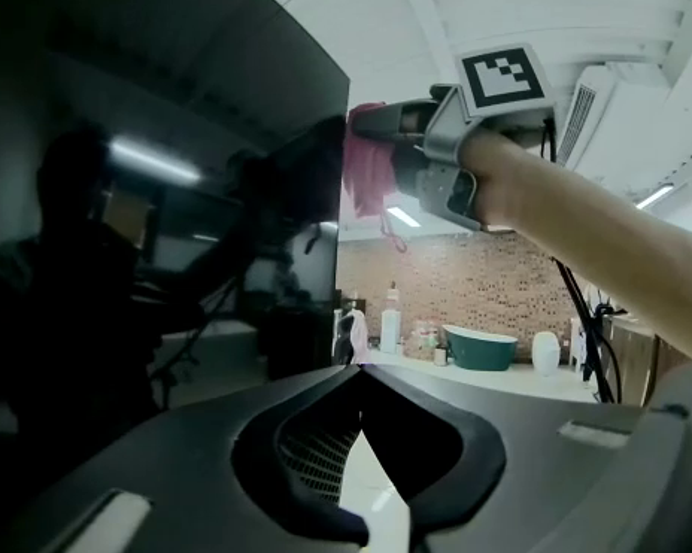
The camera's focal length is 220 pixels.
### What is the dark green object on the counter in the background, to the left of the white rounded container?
A dark green basin or tub

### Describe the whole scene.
A wrist or gripper camera looks past dark gripper jaws at a large glossy black panel on the left, which reflects a person and a ceiling light. On the right, an arm reaches in with a gripper device that has a black and white square marker on it, holding a pink cloth at the panel's edge. Behind it are a light counter with bottles and containers, a brown mosaic-tiled wall and a white ceiling.

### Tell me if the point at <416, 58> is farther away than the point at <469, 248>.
no

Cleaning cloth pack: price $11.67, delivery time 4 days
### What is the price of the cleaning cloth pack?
The cleaning cloth pack costs $11.67.

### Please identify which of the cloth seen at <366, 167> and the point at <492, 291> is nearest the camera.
cloth seen at <366, 167>

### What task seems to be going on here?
Someone seems to be wiping a glossy black panel with a pink cloth held in a gripper.

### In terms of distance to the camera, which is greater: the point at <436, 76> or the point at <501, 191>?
point at <436, 76>

